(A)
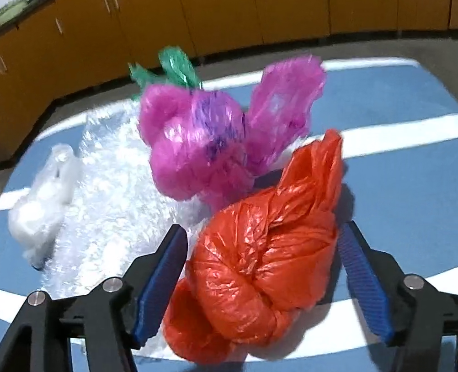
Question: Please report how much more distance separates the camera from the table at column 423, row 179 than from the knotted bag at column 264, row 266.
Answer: About 0.049 m.

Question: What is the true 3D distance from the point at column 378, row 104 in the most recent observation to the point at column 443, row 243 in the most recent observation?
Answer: Around 0.149 m, point to point.

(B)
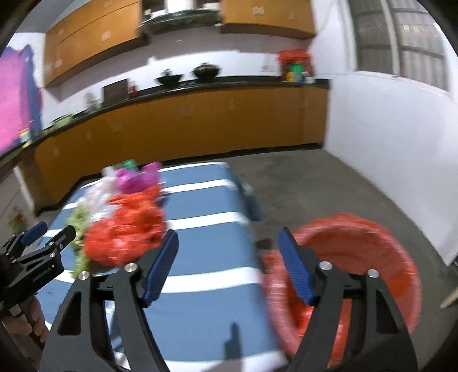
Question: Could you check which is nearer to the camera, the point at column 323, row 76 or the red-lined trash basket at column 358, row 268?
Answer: The red-lined trash basket at column 358, row 268 is in front.

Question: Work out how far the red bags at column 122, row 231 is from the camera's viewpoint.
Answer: Roughly 0.247 m from the viewpoint.

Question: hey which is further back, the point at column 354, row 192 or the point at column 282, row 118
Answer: It would be the point at column 282, row 118.

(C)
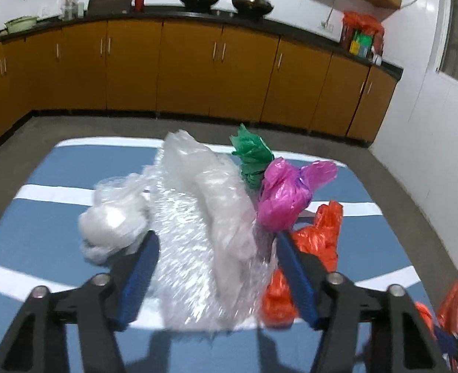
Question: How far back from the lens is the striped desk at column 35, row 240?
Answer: The striped desk at column 35, row 240 sits about 0.173 m away.

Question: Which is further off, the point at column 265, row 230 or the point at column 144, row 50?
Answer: The point at column 144, row 50 is more distant.

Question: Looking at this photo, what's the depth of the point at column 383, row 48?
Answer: That's 1.520 m.

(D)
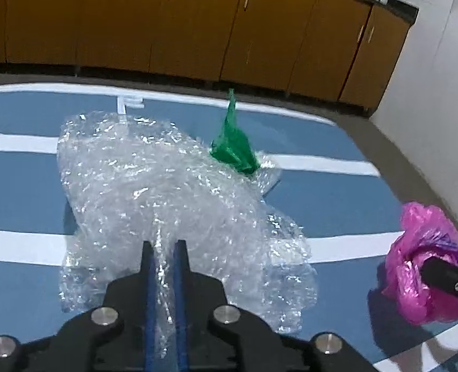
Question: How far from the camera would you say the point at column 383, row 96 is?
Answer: 2.073 m from the camera.

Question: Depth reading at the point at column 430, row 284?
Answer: 0.192 m from the camera.

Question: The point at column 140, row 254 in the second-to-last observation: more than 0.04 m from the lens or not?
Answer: yes

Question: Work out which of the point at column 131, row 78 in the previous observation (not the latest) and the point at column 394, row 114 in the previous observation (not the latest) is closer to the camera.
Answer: the point at column 131, row 78 in the previous observation (not the latest)

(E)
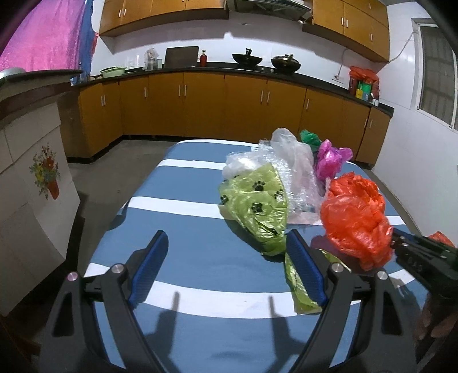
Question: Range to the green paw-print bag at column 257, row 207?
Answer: It's roughly 0.216 m from the lens.

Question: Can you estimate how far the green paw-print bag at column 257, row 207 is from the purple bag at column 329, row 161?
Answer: Somewhere around 0.159 m.

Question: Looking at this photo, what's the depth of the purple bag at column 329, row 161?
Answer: I'd estimate 0.262 m.

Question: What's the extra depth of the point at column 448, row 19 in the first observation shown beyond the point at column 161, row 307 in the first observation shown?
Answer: by 1.001 m

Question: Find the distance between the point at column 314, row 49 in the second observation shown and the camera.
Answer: The camera is 1.519 m from the point at column 314, row 49 in the second observation shown.

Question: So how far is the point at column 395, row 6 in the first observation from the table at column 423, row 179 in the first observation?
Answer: About 1.557 m, straight-line.

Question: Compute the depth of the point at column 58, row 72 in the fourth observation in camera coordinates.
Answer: I'd estimate 1.469 m.

